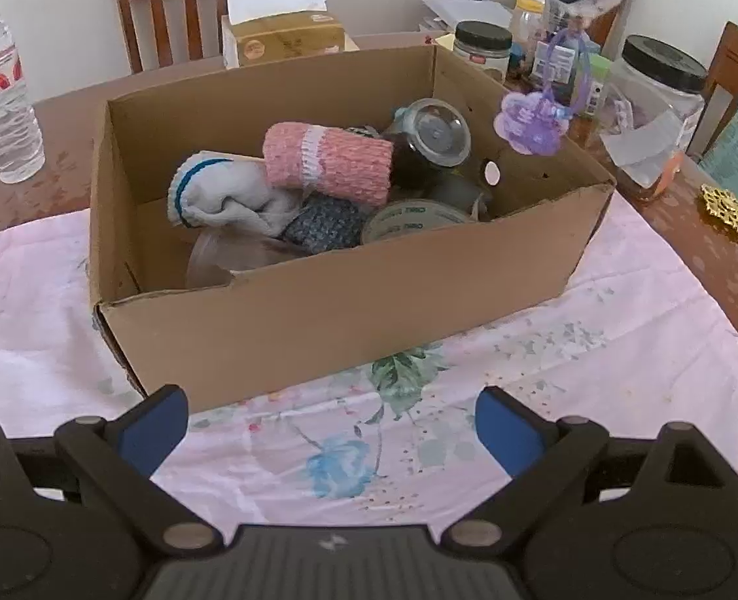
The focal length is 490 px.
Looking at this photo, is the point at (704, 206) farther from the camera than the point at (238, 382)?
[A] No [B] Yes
[B] Yes
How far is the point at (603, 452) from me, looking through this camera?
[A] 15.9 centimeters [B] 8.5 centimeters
[B] 8.5 centimeters
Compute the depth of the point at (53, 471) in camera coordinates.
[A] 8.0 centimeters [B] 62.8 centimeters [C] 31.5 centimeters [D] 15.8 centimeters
[A] 8.0 centimeters
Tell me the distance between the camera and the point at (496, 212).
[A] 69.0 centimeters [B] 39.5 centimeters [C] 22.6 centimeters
[B] 39.5 centimeters
